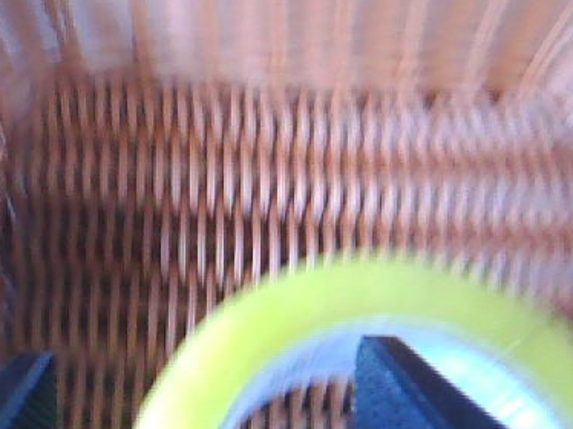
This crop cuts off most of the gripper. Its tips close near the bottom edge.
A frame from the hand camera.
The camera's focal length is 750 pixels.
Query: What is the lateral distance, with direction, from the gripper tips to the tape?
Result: 16 mm right.
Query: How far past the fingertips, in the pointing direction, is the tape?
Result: About 53 mm.
